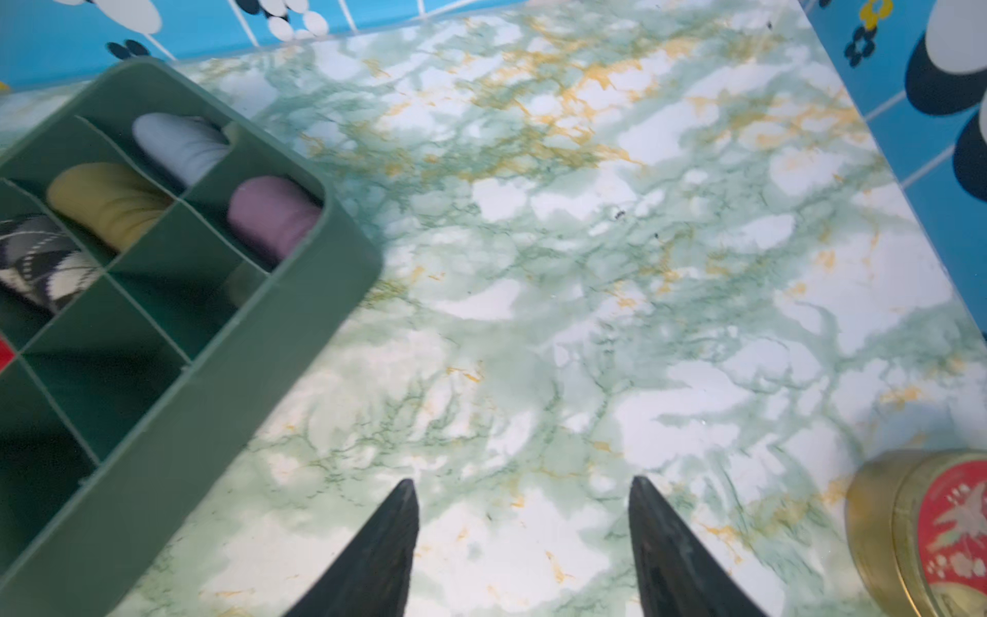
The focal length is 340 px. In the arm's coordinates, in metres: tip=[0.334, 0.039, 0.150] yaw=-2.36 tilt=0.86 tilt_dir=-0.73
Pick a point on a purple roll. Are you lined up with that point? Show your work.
Purple roll: pixel (272, 215)
Spot straight below the gripper: (531, 470)
Offset right in the image ≈ -0.167 m
Offset up in the image ≈ 0.148 m
Image right, in the arm's axes = (cos(yaw), sin(yaw)) = (cos(-2.36), sin(-2.36)) = (-0.710, -0.704)
Image up, in the arm's axes = (-sin(yaw), cos(yaw)) = (0.704, -0.710)
Move = offset right × image right + offset up × image up = -0.167 × (-0.710, -0.704) + 0.148 × (0.704, -0.710) = (0.223, 0.012) m
Goal = tip + move = (0.334, 0.039) + (0.223, 0.012) = (0.557, 0.051) m
Distance to move = √(0.223² + 0.012²) = 0.223 m
Lined up (within 0.02 m)? 0.223 ≥ 0.02, so no
